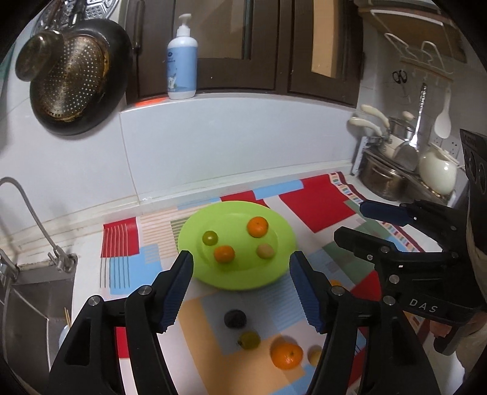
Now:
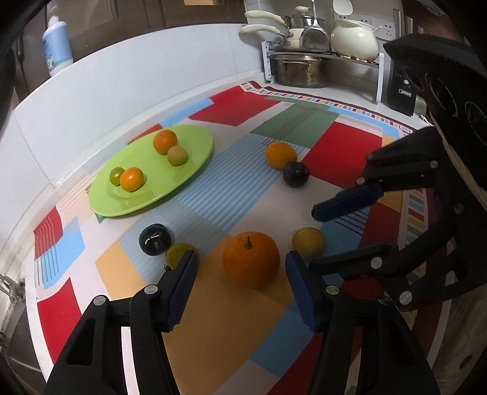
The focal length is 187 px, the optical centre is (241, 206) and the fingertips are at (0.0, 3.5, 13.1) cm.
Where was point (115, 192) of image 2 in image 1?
[203, 252]
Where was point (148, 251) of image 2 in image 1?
[229, 326]
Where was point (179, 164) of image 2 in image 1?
[264, 258]
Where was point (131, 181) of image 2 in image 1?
[224, 257]
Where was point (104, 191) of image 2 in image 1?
[193, 242]
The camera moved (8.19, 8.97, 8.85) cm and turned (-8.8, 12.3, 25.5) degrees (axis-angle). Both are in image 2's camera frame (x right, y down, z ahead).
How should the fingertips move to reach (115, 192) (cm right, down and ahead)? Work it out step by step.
Same point in image 1: (203, 252)
Lens distortion: too large to triangulate
Depth ≈ 22.8 cm
Right of the camera ≈ -18.4 cm
Down from the camera ≈ -2.0 cm
Offset = (right, down, depth) - fingertips = (-18.4, -2.0, 22.8) - (0.0, 3.5, 13.1) = (-18.4, -5.5, 9.7) cm
Between the fingers? no
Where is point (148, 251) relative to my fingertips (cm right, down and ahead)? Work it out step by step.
Same point in image 1: (229, 326)
Lens distortion: too large to triangulate
Depth ≈ 14.5 cm
Right of the camera ≈ -8.1 cm
Down from the camera ≈ 3.9 cm
Offset = (right, down, depth) - fingertips = (-8.1, 3.9, 14.5) - (0.0, 3.5, 13.1) = (-8.1, 0.4, 1.4) cm
Between the fingers? no
